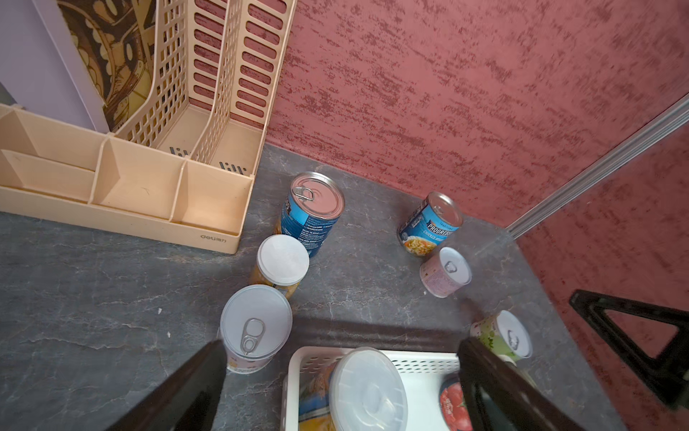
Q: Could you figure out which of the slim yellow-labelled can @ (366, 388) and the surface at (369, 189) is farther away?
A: surface at (369, 189)
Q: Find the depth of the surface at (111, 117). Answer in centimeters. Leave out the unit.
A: 30.7
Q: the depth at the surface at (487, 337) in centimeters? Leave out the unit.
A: 43.2
